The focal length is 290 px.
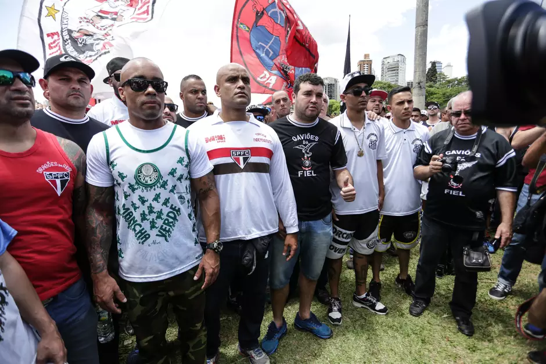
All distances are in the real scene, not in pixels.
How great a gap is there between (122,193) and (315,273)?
200cm

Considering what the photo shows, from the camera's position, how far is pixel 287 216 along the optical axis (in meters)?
2.58

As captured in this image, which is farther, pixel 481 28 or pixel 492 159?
pixel 492 159

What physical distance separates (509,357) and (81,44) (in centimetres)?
822

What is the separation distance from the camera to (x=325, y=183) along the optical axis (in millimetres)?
2826

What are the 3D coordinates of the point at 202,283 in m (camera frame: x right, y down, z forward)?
(-0.52, 0.74, 2.11)

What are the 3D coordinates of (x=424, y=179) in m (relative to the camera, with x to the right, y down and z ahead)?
(1.71, -0.03, 3.23)

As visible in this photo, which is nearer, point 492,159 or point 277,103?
point 492,159

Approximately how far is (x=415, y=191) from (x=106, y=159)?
10.9 ft

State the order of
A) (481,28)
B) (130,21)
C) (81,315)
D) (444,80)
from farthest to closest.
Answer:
(444,80)
(130,21)
(81,315)
(481,28)

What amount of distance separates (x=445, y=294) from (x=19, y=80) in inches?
185

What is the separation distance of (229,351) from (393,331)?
1732 mm

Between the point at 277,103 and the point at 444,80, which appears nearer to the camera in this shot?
the point at 277,103

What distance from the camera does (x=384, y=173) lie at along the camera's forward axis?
11.9ft

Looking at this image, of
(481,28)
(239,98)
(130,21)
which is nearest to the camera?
(481,28)

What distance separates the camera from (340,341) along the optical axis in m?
2.94

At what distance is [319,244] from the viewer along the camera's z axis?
9.35 feet

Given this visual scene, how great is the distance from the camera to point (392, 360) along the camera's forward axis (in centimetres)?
267

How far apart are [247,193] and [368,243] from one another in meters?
1.80

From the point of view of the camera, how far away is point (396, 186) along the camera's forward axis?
3520 millimetres

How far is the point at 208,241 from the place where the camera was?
2.09 metres

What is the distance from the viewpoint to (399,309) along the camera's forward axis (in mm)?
3447

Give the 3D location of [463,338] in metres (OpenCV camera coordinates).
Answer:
(1.97, 1.61, 2.97)
